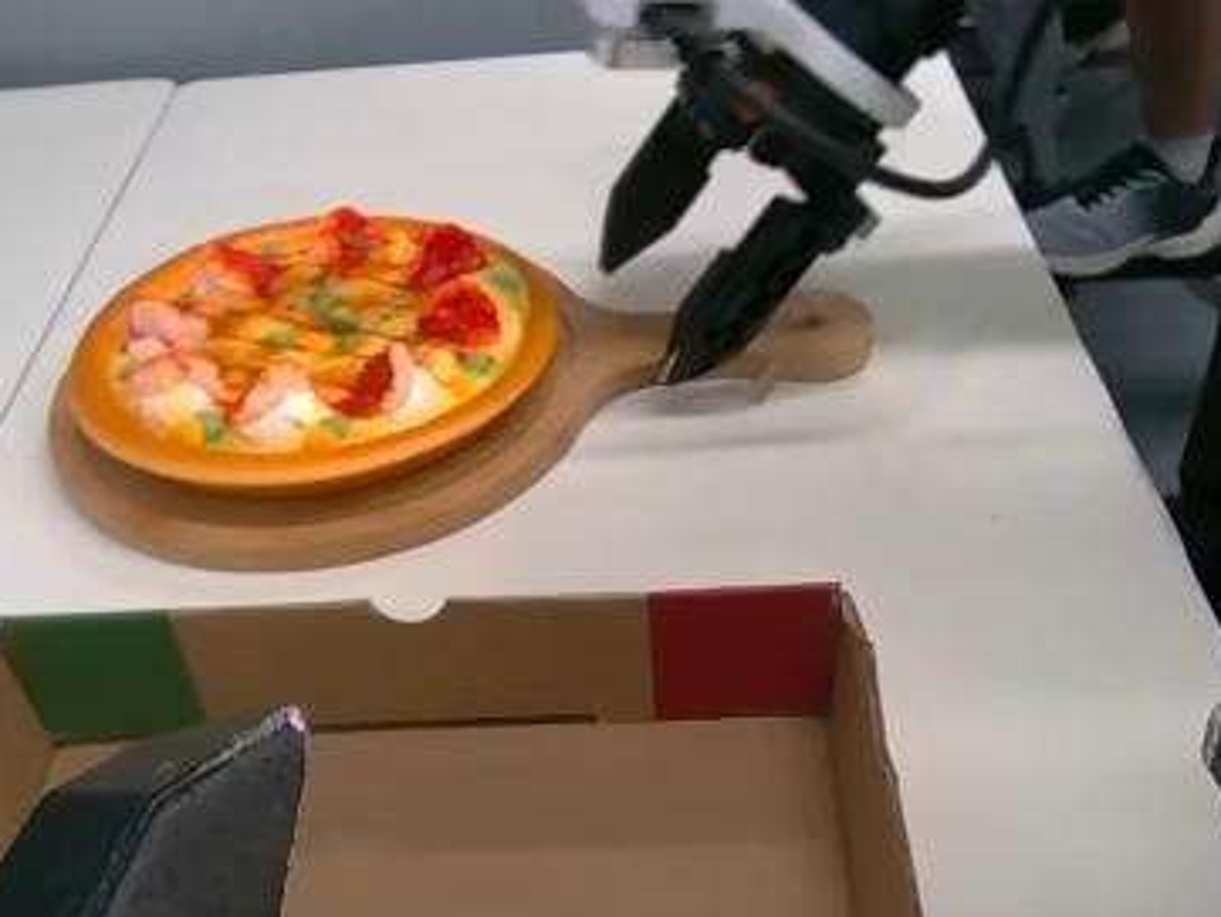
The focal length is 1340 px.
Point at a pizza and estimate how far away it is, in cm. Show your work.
Pixel: (295, 350)
Edges: (77, 407), (544, 295)
Size in the image = √((544 - 77)² + (407 - 295)²) = 480 px
Physical size ≈ 15.9 cm
Distance from the camera = focal length × physical size / size in the image = 1340 × 15.9 / 480 = 44.4 cm
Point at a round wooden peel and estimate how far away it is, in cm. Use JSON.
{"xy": [184, 522], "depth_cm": 41.6}
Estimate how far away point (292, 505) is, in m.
0.413
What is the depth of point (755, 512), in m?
0.419
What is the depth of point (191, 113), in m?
0.667
